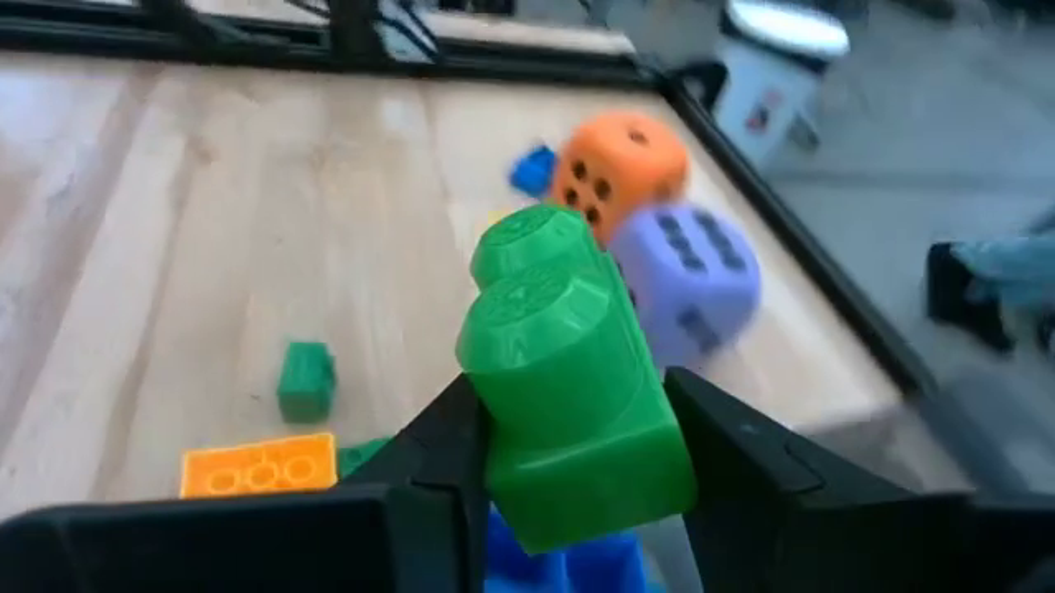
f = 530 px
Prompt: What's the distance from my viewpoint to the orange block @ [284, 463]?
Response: 9.6 in

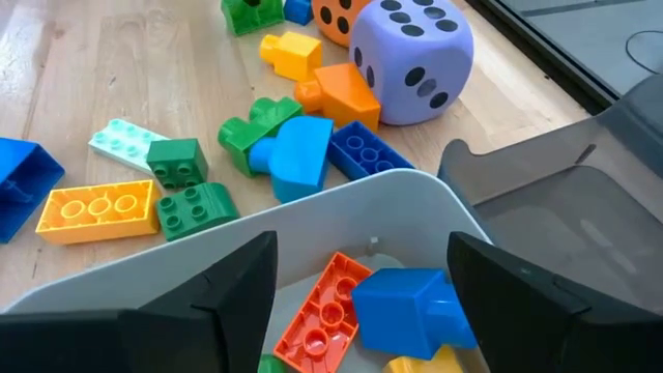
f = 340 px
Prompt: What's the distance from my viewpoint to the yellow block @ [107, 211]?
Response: 8.3 in

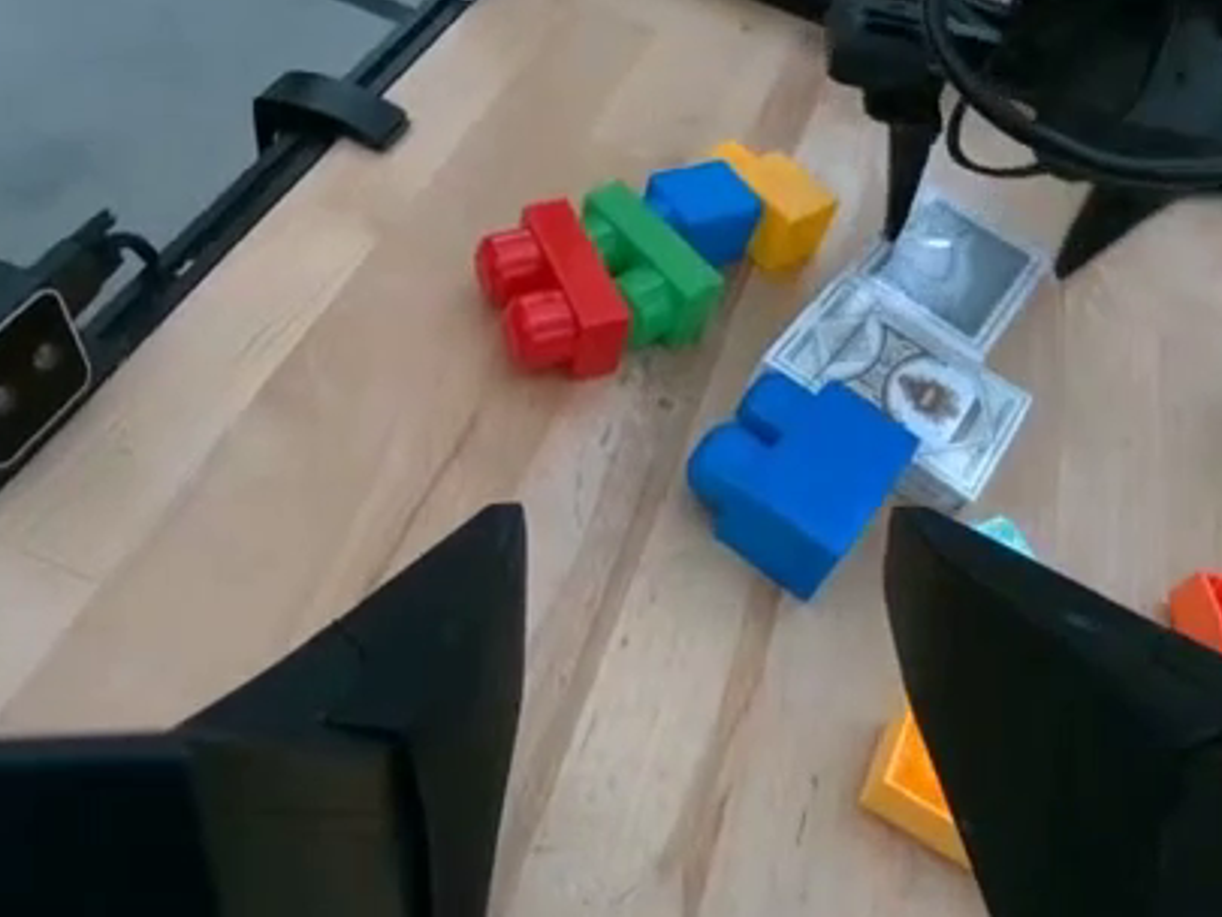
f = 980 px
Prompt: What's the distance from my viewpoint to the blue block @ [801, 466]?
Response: 12.6 in

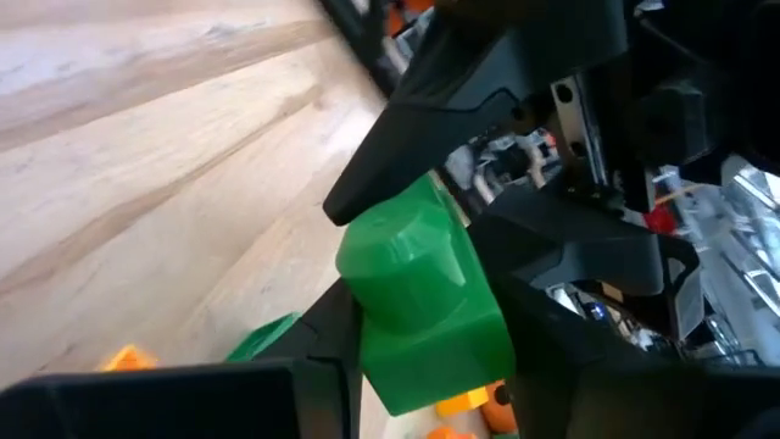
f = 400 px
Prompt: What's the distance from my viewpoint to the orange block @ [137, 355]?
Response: 5.4 in

